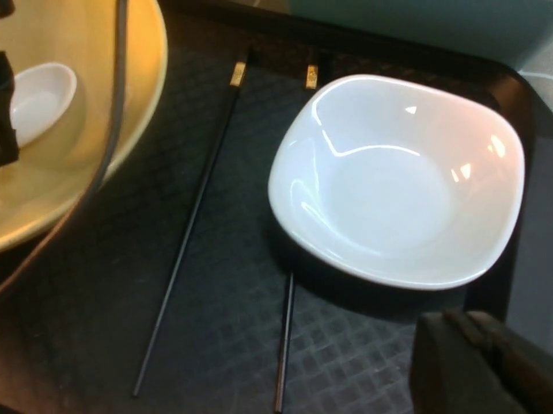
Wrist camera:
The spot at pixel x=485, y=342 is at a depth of 10 centimetres.
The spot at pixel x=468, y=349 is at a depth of 9 centimetres.
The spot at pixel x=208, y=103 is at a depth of 36 centimetres.
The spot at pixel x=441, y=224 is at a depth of 30 centimetres.
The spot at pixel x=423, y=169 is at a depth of 32 centimetres.
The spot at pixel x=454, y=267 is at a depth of 27 centimetres.
